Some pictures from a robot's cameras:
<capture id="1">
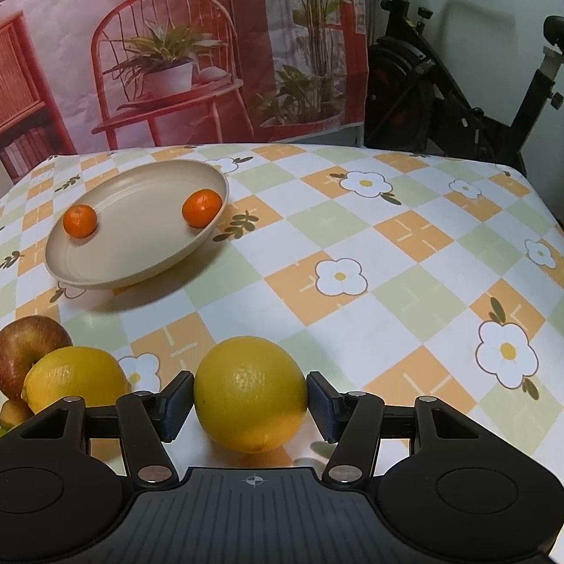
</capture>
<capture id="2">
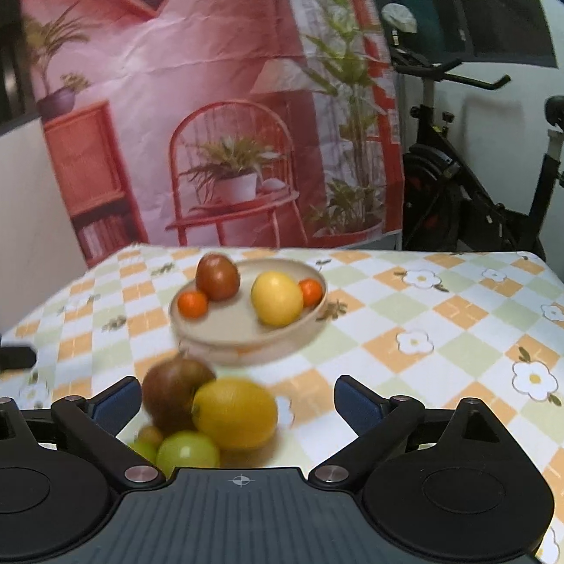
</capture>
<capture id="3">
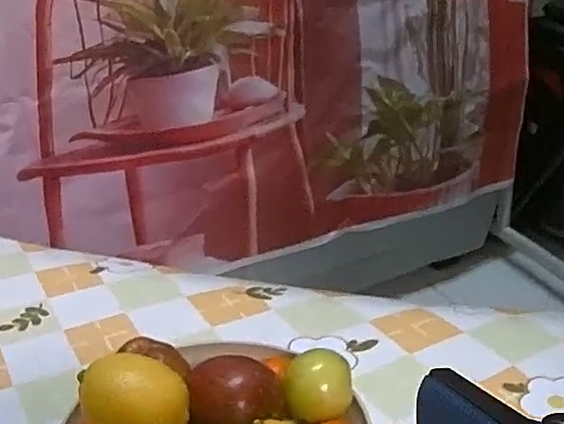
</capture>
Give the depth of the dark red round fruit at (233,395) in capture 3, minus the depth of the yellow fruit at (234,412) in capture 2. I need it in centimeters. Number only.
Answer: 17.9
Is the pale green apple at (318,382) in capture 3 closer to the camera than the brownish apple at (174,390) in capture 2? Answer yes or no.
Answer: No.
